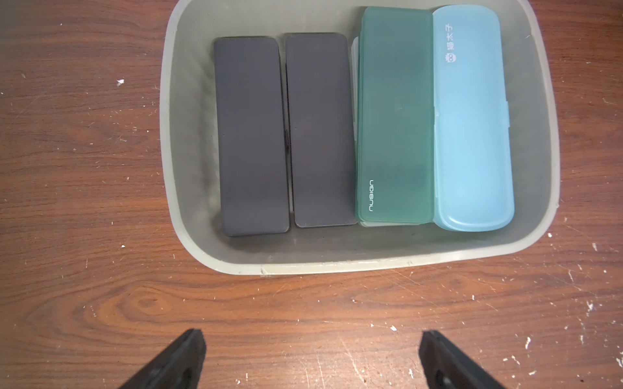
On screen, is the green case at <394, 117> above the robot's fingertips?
yes
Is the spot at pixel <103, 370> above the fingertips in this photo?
no
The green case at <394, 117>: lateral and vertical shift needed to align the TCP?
right by 8.2 centimetres, up by 6.3 centimetres
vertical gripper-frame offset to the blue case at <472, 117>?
up by 6.3 centimetres
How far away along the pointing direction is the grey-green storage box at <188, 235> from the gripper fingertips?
~9.2 centimetres
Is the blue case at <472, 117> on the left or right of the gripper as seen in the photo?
right
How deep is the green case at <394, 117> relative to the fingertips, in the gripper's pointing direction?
~16.5 centimetres
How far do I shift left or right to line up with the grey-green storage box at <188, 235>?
left by 10.4 centimetres
